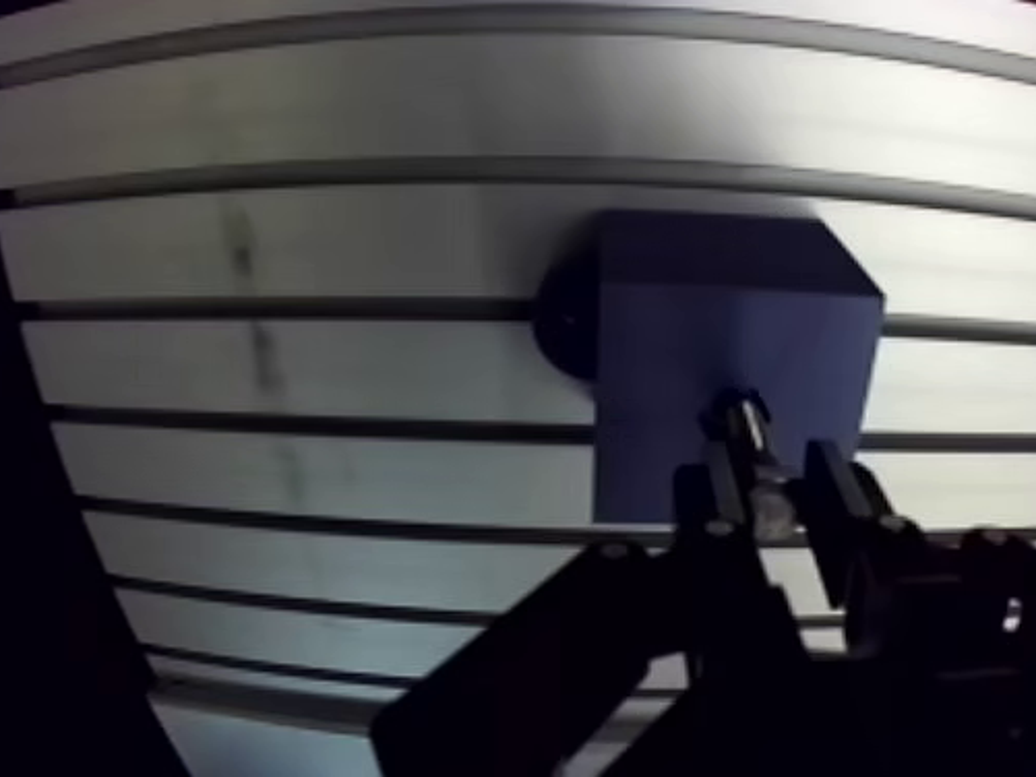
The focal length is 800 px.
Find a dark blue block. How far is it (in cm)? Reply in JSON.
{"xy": [739, 308], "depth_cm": 19.8}
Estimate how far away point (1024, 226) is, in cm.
25.9
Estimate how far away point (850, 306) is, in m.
0.199
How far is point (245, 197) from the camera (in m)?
0.248
